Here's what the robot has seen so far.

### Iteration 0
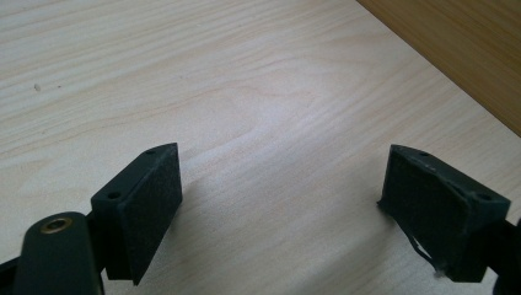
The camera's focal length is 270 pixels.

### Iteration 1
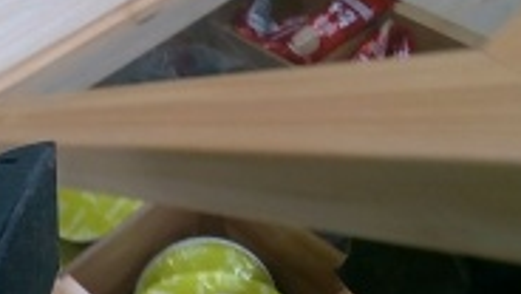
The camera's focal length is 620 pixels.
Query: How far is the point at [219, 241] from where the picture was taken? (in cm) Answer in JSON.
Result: {"result_cm": 22.3}
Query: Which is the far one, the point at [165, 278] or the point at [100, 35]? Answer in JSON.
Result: {"result": "point at [100, 35]"}
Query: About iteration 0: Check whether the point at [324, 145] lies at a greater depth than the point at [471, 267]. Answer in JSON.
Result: {"result": true}
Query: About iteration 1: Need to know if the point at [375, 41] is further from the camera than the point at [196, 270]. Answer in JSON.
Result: {"result": true}
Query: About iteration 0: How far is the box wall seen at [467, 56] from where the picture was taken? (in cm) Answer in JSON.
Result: {"result_cm": 11.8}
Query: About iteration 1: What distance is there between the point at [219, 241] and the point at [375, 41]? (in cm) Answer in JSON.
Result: {"result_cm": 12.7}
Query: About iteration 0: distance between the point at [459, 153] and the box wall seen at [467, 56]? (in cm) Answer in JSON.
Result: {"result_cm": 4.5}
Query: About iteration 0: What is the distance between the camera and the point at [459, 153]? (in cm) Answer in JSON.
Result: {"result_cm": 11.1}
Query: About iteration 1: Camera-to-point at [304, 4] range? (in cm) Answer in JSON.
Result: {"result_cm": 31.1}
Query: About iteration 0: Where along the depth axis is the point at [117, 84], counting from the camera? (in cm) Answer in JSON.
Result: {"result_cm": 13.0}
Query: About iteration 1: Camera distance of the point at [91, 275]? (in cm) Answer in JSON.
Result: {"result_cm": 20.2}
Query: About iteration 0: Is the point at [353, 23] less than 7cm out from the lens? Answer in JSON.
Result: {"result": false}
